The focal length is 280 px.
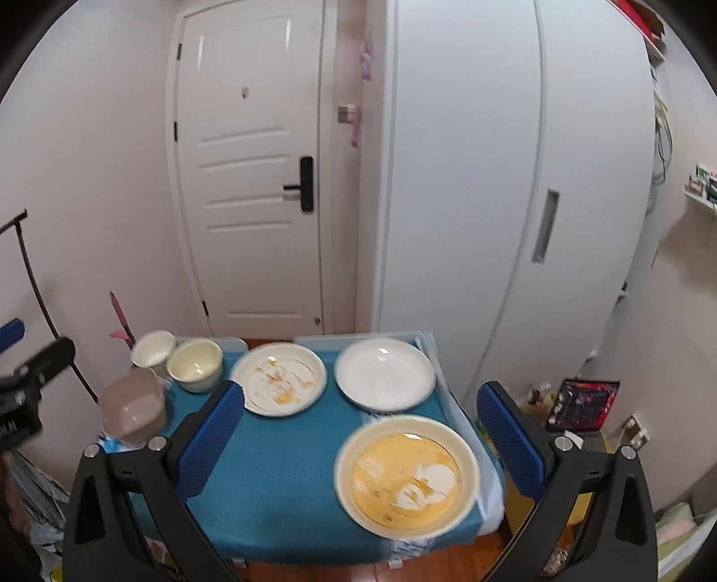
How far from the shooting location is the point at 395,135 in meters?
0.478

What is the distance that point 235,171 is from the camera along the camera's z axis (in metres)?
1.159

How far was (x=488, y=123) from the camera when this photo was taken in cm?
44.7

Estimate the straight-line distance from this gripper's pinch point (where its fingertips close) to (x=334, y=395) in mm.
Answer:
401

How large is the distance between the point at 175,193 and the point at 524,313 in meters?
1.692

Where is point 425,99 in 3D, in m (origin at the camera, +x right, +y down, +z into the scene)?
(0.137, -0.416, 0.426)

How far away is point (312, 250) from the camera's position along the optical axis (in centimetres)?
146.6

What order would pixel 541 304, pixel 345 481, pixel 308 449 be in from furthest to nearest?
1. pixel 541 304
2. pixel 308 449
3. pixel 345 481

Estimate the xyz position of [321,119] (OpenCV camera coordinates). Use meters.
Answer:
(-0.170, -0.875, 1.063)

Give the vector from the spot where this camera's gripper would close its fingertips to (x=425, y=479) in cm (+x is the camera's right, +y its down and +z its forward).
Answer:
(10.1, 22.7, 22.0)

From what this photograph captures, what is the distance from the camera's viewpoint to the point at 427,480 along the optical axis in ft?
1.142

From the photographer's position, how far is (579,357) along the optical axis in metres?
0.913

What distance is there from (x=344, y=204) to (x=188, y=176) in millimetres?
863

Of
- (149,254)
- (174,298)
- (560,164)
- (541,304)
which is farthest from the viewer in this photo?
(174,298)

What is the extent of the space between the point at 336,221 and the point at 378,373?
1028 millimetres

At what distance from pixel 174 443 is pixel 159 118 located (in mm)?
1565

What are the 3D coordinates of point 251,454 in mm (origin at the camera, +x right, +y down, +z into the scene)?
(-177, 247, 384)

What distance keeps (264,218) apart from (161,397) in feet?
3.728

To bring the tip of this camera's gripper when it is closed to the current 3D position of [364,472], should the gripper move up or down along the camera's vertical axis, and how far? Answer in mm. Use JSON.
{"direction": "down", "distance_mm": 214}

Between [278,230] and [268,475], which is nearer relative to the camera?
[268,475]

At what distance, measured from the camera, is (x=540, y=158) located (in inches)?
18.95

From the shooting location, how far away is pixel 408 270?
67.1cm

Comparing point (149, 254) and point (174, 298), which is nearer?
point (149, 254)

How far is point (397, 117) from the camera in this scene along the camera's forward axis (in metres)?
0.454

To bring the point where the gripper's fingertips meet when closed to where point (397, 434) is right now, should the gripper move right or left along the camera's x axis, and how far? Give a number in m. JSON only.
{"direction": "right", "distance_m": 0.063}

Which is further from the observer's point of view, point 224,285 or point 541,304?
point 224,285

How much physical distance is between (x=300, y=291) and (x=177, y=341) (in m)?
1.091
